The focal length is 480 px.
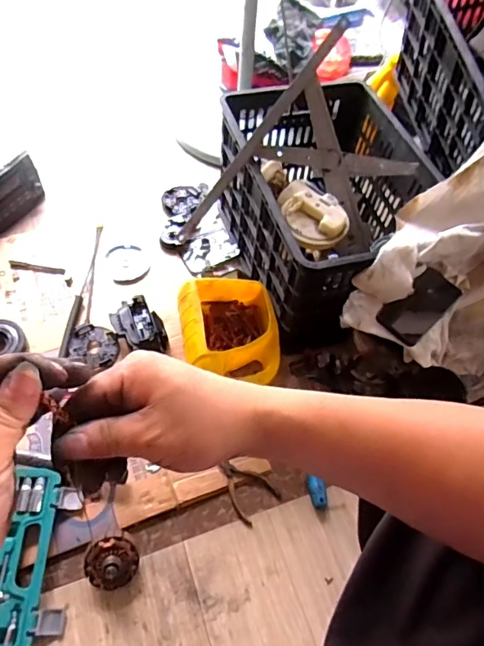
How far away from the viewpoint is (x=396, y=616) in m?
0.40

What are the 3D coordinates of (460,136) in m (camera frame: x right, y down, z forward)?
(0.427, -0.363, 0.929)

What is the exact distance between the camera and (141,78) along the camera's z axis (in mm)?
1571

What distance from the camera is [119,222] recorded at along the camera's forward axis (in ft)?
3.76

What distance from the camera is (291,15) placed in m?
1.42

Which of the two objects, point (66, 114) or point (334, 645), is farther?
point (66, 114)

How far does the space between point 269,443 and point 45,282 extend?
0.88 metres

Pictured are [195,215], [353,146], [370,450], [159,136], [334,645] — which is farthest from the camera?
[159,136]

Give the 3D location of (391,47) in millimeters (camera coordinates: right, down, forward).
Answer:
(432, -796, 1377)

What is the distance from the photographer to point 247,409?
0.28 metres

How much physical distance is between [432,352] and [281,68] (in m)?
0.90

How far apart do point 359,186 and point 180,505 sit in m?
0.82

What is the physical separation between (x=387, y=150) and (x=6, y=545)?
1003mm

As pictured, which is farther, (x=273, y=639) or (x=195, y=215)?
(x=195, y=215)

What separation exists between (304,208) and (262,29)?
88.1cm

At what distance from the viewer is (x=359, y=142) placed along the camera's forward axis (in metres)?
1.10

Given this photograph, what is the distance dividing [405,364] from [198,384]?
635 mm

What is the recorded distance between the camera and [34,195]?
116.1 cm

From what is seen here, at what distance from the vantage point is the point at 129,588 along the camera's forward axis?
72.6cm

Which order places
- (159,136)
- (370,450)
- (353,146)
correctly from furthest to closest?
(159,136) → (353,146) → (370,450)

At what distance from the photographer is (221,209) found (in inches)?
46.72

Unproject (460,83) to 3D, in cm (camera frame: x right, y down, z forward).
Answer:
(40.6, -44.4, 88.4)

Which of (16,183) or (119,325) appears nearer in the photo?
(119,325)
